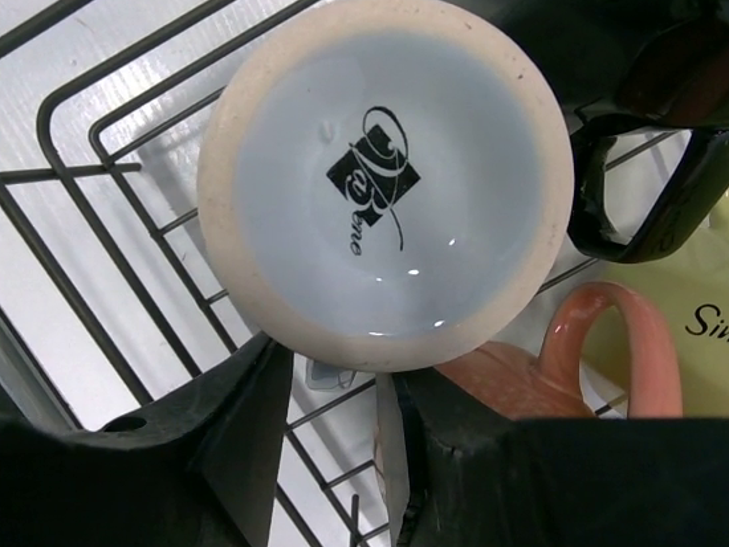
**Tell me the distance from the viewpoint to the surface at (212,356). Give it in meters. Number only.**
0.218

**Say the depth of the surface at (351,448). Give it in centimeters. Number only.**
23.2

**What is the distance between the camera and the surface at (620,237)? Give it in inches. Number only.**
6.0

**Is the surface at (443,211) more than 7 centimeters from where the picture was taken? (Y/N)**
Y

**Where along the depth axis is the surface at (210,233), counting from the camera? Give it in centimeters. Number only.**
9.0

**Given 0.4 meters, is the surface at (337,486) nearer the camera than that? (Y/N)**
Y

